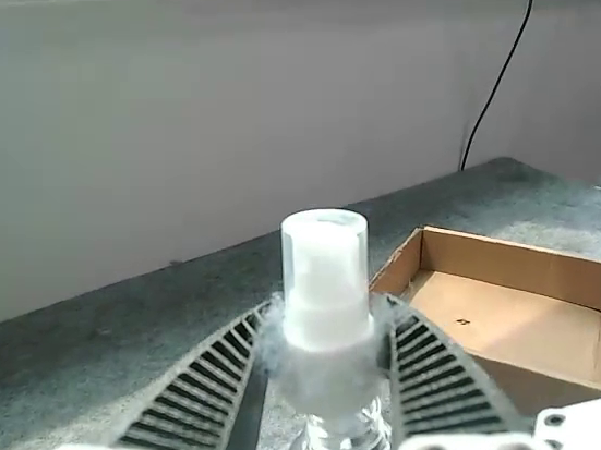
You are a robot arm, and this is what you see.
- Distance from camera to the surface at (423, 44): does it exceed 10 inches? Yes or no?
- Yes
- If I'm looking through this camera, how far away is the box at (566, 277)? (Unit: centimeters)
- 39.1 centimeters
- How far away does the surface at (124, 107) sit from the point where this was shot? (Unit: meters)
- 0.420 meters
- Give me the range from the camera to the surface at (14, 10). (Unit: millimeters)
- 357 millimeters
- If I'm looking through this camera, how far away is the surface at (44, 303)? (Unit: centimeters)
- 43.3 centimeters
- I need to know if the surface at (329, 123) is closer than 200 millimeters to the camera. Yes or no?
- No
